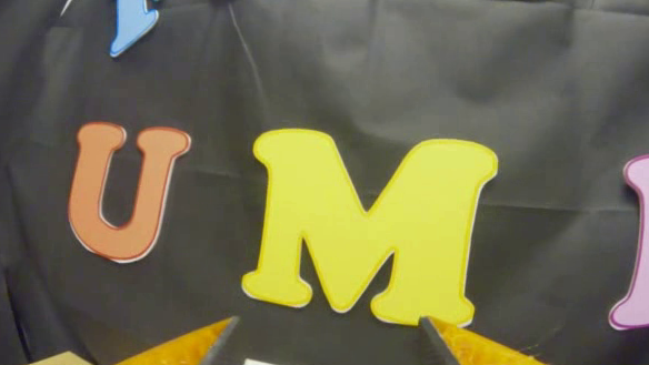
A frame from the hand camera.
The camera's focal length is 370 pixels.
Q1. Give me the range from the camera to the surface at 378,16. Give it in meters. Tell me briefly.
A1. In camera coordinates, the surface at 378,16 has a depth of 0.51 m.

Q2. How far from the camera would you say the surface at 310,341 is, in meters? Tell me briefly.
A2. Relative to the camera, the surface at 310,341 sits at a depth of 0.50 m.

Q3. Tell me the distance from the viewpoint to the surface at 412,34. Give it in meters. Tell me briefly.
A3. The surface at 412,34 is at a depth of 0.49 m.

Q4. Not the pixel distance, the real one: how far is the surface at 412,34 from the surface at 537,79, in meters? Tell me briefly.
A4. The distance separating the surface at 412,34 and the surface at 537,79 is roughly 0.20 m.

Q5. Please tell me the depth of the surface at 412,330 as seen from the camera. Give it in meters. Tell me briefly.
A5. Measured from the camera, the surface at 412,330 is 0.46 m away.

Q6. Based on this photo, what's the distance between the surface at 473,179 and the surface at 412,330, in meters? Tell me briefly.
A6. The surface at 473,179 and the surface at 412,330 are 0.26 m apart.

